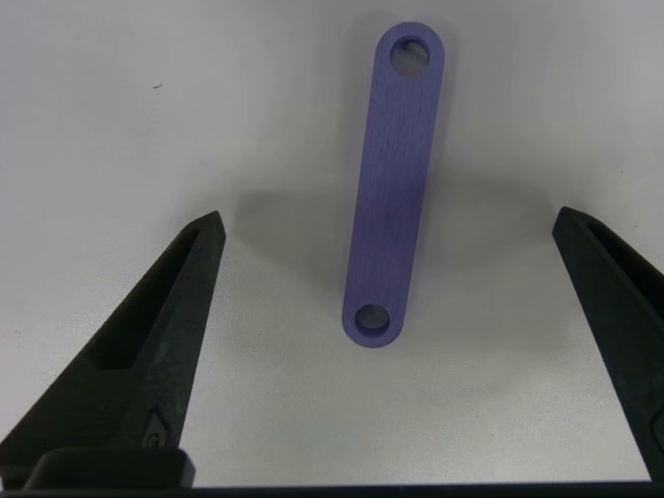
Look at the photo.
What depth does the camera see the purple strip at (393, 187) at? Use inches.
4.7 in
Along the viewing direction, how far away is the spot at pixel (246, 191)? Use inches.
5.2 in
Is the spot at pixel (84, 380) more distant from the camera than 1 in?
Yes
What's the depth of the spot at pixel (299, 149) in this frame? Use inches.
5.1 in
Estimate the distance that separates the purple strip at (393, 187) and the spot at pixel (427, 25). Use inches.
1.8 in
Could you estimate how far the spot at pixel (8, 148) is from the camera? Use inches.
5.5 in
What is the Euclidean distance between the spot at pixel (340, 337) and the spot at pixel (8, 148)? Use inches.
4.6 in
Would you say the spot at pixel (340, 337) sits under 7 in away from the camera?
Yes
